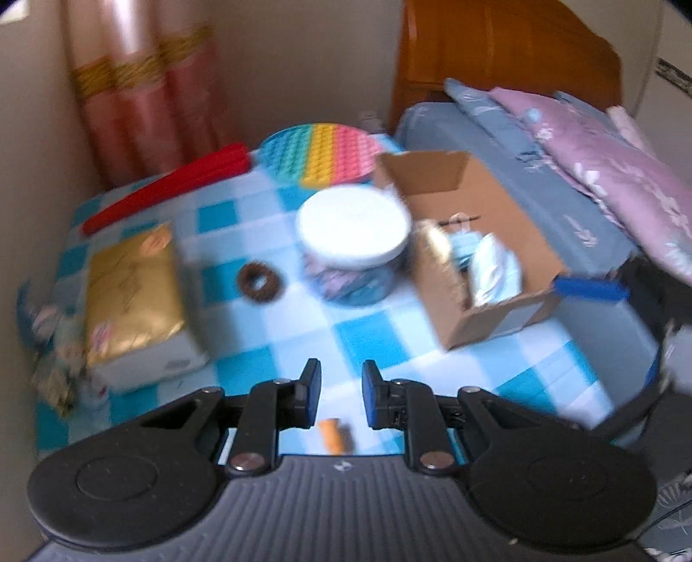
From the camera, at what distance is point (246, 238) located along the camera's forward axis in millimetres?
358

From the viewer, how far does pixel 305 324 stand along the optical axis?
0.292 m

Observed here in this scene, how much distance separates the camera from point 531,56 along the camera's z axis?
0.947 meters

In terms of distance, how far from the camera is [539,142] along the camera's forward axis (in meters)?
0.769

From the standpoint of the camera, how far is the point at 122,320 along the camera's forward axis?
20.9 centimetres

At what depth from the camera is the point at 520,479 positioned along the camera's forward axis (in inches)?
1.95

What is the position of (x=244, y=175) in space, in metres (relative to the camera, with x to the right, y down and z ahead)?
(-0.147, -0.170, 0.441)

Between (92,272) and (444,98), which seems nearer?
(92,272)

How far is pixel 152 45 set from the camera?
32.5 centimetres

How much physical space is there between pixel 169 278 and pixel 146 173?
0.417 m

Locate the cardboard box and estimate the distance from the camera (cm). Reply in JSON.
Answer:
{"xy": [488, 246], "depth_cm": 29.7}

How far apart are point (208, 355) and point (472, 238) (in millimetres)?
285

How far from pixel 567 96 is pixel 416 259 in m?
1.565

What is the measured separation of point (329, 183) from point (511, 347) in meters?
0.305

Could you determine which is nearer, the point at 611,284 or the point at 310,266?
the point at 611,284

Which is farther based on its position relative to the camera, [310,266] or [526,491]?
[310,266]

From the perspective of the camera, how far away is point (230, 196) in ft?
1.339

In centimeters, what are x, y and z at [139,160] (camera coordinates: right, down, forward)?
(-40.7, -26.0, 51.3)
